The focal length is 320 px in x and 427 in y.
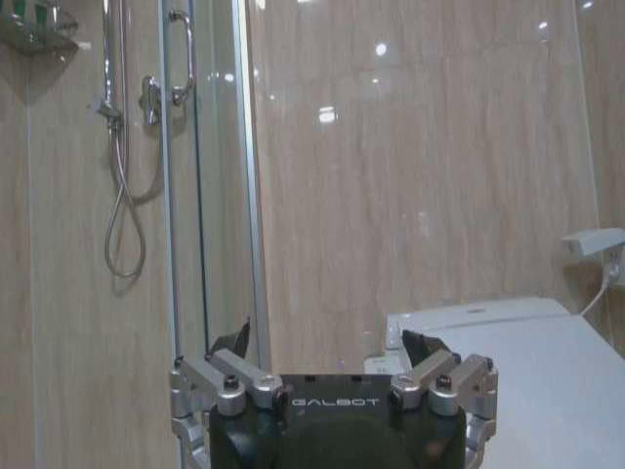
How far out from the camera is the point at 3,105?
3.407 feet

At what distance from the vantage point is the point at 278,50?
1.066 meters

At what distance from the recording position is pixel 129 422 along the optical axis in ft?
3.248

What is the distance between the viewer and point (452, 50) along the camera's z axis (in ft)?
3.332

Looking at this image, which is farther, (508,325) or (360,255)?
(360,255)

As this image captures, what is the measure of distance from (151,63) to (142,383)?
31.42 inches

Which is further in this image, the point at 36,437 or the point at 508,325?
the point at 36,437

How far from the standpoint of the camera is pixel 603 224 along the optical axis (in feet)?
2.945

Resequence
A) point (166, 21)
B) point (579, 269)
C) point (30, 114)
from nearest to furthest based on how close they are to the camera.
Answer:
point (166, 21), point (579, 269), point (30, 114)

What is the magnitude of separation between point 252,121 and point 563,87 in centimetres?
96.2

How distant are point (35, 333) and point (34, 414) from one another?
195mm

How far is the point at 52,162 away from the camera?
3.622 feet

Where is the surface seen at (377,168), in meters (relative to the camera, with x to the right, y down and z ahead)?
(0.193, -0.181, 1.003)

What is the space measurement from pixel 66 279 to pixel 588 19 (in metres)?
1.768

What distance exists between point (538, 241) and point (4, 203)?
1.657 metres

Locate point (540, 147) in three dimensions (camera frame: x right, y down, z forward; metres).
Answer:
(0.674, -0.223, 0.945)

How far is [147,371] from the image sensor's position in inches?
39.62

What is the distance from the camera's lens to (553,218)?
91.7 centimetres

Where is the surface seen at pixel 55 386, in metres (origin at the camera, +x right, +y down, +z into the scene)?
(-0.851, 0.343, 1.029)

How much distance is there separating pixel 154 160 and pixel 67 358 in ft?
1.838

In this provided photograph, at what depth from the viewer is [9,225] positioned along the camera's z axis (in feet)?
3.357

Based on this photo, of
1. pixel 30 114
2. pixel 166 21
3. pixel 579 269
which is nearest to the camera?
pixel 166 21

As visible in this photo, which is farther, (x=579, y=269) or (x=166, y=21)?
(x=579, y=269)
